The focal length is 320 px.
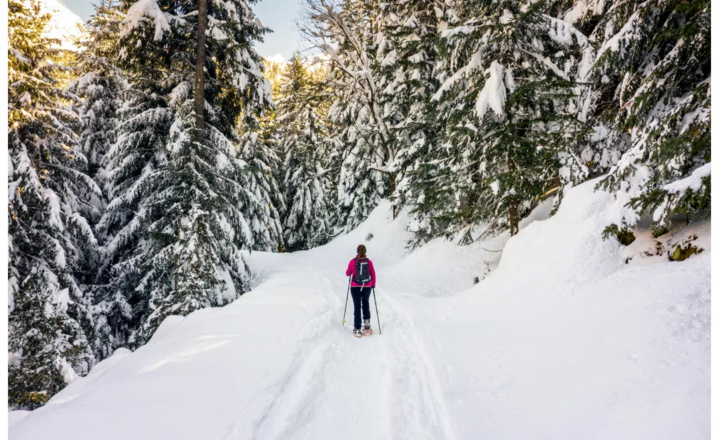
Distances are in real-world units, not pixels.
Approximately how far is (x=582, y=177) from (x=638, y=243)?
2266 mm

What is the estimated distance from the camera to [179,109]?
34.7ft

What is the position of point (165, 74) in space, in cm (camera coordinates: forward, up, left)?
(1175, 533, 712)

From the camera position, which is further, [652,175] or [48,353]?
[48,353]

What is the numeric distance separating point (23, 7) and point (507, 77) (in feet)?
50.3

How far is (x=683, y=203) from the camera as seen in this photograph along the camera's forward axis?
14.4 ft

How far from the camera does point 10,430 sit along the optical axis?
3.70 metres

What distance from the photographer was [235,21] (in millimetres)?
11039

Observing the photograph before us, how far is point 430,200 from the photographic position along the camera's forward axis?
444 inches

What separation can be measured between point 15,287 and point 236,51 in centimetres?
993

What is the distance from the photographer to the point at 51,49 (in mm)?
11422

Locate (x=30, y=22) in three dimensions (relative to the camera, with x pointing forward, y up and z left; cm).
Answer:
(1084, 668, 1112)

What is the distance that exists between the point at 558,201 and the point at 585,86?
3.29 metres

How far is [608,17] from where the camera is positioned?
24.9ft

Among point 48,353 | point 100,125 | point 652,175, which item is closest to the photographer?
point 652,175

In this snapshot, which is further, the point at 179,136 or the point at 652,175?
the point at 179,136

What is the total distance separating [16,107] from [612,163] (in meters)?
17.8

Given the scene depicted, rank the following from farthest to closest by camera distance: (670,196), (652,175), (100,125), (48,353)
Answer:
1. (100,125)
2. (48,353)
3. (652,175)
4. (670,196)

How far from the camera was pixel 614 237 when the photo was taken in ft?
22.4

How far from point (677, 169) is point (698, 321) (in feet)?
7.79

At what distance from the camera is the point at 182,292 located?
32.1 ft

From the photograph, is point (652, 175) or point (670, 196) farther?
point (652, 175)

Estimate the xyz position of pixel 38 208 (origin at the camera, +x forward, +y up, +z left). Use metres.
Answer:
(10.39, 0.38, 10.39)
